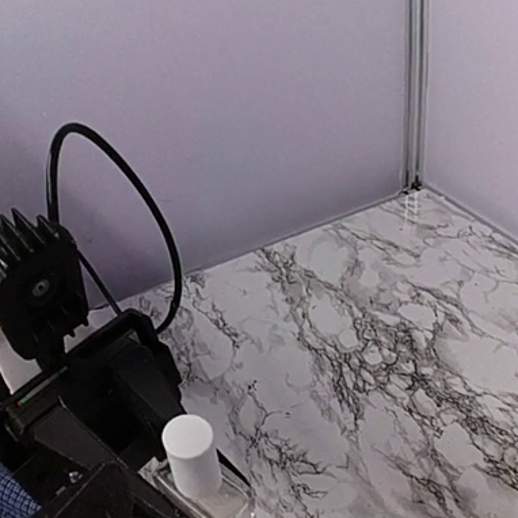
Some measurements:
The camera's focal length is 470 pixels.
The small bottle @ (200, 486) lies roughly 6.1 centimeters from the fingertips.
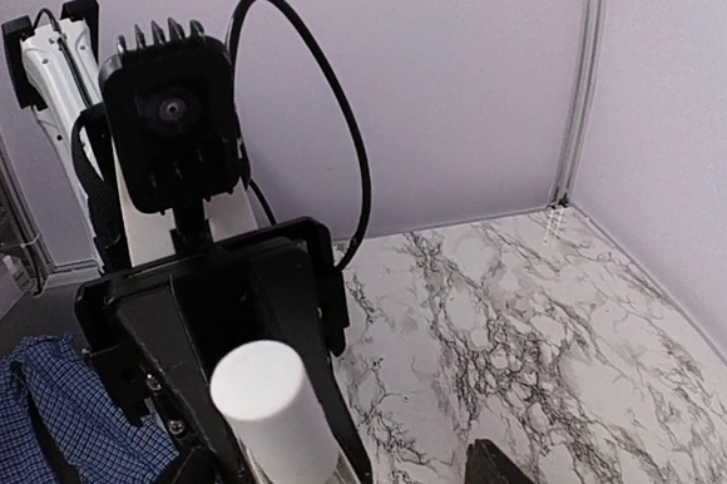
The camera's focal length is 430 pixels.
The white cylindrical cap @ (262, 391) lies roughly 4.5 centimeters from the fingertips.
